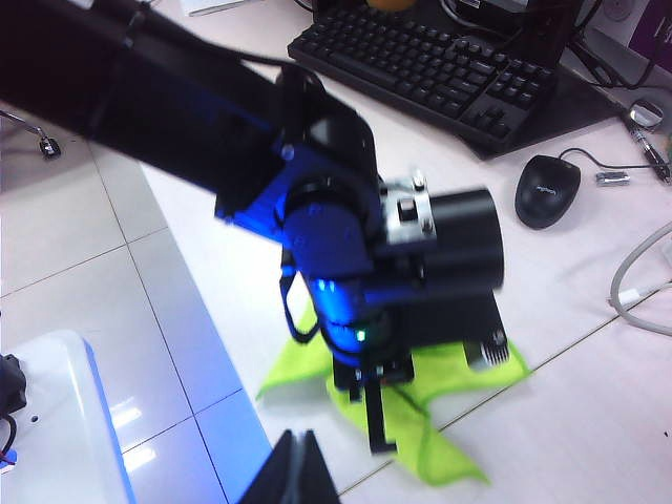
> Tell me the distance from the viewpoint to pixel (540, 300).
479 millimeters
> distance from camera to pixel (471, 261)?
242 millimeters
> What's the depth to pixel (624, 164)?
586 millimeters
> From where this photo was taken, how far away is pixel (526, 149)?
607 millimeters
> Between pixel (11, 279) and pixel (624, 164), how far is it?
1738 millimeters
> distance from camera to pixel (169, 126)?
175 millimeters
